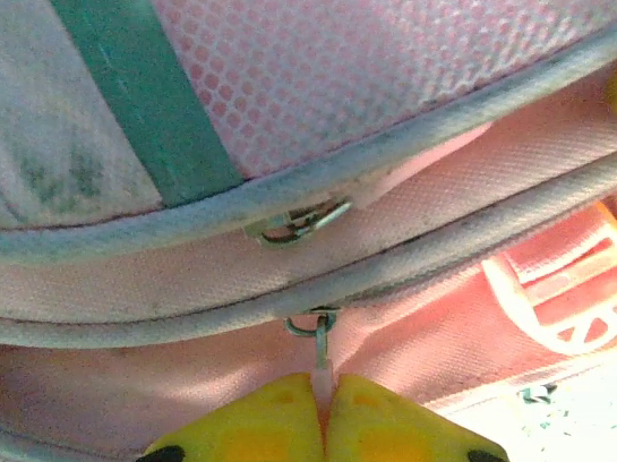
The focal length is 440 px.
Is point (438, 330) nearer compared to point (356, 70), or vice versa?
point (356, 70)

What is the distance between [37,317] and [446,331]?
9.1cm

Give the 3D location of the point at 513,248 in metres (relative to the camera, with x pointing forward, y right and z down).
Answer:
(0.098, 0.046, 0.004)

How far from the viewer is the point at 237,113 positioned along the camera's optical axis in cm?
6.3

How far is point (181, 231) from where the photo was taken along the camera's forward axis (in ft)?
0.212

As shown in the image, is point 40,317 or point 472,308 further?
point 472,308

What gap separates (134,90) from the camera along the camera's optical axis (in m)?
0.061

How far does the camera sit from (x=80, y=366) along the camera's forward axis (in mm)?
103

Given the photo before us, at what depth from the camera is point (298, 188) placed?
0.063m

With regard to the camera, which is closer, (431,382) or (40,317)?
(40,317)

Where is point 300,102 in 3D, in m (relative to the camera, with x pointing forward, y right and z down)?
(0.062, -0.001, -0.018)

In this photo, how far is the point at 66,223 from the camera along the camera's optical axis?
0.215 feet

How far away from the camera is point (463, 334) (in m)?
0.111

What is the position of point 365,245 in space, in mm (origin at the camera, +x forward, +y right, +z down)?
(77, 10, 3)

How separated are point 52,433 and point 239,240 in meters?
0.067

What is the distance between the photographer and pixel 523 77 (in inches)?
2.36

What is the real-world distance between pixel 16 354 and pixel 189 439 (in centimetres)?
6.1

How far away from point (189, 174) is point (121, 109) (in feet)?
0.042

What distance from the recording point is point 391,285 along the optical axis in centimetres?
8.3

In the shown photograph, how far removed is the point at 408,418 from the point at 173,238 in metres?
0.046
